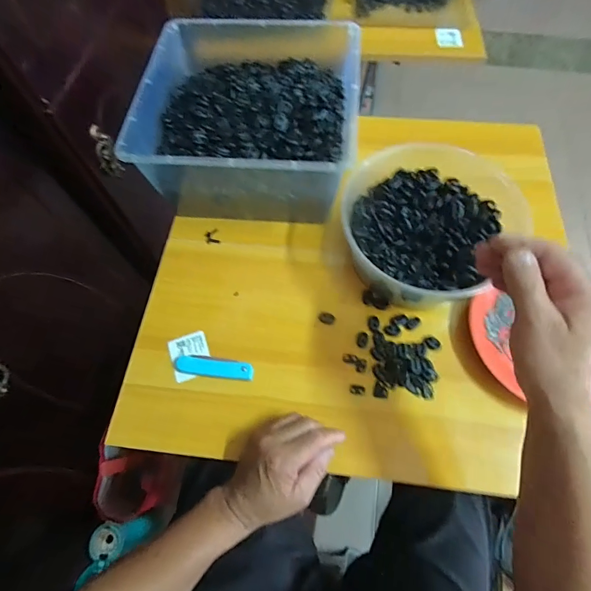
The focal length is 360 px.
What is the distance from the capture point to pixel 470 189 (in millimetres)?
516

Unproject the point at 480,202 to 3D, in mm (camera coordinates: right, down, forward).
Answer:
(253, -127, 499)

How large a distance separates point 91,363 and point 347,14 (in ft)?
2.973

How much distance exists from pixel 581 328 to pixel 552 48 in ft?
6.524

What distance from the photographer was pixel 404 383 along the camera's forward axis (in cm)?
45.9

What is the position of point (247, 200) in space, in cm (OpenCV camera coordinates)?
(-7.2, -14.4, 55.3)

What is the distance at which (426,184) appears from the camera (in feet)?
1.717

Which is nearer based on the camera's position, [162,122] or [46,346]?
[162,122]

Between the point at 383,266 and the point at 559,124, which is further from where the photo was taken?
the point at 559,124

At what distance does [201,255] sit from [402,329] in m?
0.310

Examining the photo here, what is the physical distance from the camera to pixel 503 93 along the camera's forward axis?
69.00 inches

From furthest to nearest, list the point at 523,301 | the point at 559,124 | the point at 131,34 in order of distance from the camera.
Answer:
the point at 559,124, the point at 131,34, the point at 523,301

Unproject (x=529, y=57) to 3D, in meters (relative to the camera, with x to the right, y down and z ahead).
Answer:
(1.059, -1.077, 1.649)

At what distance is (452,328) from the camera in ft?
1.614

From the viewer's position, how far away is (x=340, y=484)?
2.800 ft

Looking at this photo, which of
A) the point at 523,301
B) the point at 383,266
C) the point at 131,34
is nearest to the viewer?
the point at 523,301

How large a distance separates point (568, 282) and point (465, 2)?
856 mm

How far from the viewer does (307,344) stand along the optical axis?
49.7cm

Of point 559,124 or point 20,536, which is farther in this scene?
point 559,124

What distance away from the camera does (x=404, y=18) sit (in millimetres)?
814

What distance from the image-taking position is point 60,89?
0.461m

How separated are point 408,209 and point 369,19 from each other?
58.1 cm

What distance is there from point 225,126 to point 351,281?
0.292 m
